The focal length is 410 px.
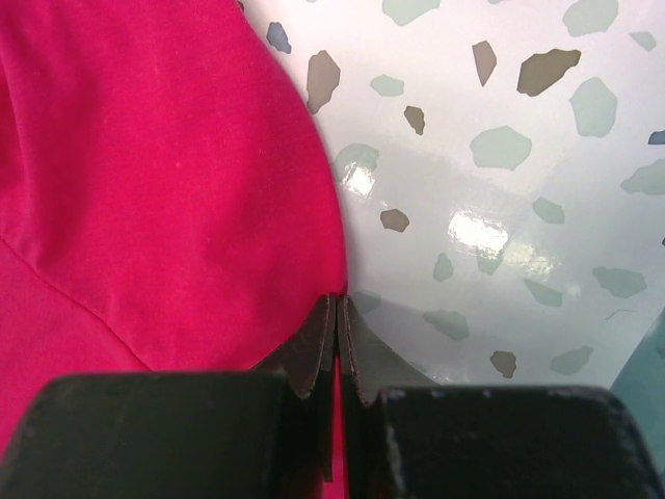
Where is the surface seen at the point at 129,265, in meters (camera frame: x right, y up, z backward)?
(-0.085, -0.004, -0.164)

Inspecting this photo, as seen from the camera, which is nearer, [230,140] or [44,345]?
[230,140]

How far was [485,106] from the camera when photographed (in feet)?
0.447

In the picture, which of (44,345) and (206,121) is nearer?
(206,121)

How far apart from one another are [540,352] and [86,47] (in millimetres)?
202

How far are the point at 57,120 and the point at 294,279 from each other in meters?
0.108

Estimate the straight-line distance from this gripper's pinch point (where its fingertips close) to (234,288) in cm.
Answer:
4.0

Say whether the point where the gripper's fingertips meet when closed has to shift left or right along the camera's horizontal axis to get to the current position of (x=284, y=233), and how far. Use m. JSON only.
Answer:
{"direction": "left", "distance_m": 0.020}

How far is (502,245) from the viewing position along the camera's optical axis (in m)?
0.143

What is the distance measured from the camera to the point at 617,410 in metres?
0.033

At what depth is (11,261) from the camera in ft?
0.548

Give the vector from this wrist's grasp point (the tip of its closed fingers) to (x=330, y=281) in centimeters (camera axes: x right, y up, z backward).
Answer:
(-0.2, 0.9, -0.3)

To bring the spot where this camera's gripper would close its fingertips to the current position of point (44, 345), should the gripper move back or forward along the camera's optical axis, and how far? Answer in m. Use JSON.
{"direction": "forward", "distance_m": 0.024}

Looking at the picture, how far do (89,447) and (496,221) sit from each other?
135 millimetres

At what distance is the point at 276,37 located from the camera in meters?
0.143

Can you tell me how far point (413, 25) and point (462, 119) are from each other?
0.035 metres

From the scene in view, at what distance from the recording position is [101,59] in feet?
0.497

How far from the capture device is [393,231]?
148 millimetres

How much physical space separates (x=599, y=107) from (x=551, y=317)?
2.82 inches

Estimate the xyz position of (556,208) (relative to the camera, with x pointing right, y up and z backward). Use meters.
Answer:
(0.073, 0.016, -0.138)

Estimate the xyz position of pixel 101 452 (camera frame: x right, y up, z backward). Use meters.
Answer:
(-0.018, -0.015, -0.030)

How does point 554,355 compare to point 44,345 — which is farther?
point 44,345

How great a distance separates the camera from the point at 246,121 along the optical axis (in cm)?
14.3

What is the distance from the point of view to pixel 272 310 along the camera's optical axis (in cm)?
15.6

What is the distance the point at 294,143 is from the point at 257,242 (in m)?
0.038
